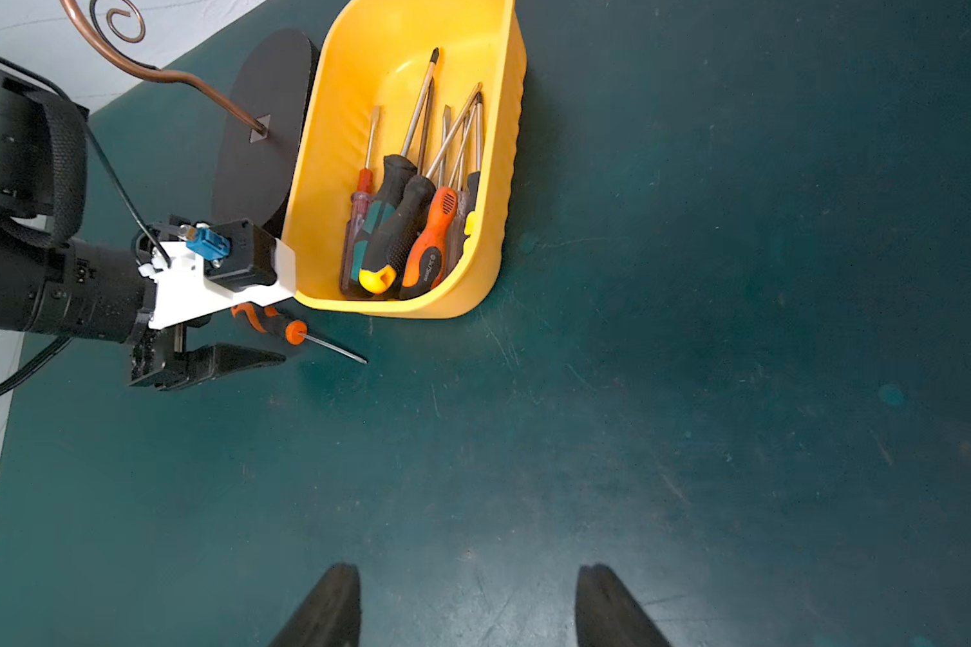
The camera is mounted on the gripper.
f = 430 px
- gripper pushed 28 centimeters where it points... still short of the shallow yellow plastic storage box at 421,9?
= yes
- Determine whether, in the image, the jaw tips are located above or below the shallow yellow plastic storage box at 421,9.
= below
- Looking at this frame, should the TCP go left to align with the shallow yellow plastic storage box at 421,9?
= yes
